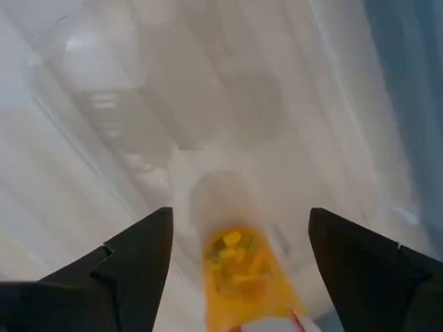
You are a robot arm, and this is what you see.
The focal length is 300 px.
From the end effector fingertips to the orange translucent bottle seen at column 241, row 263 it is 40 millimetres.
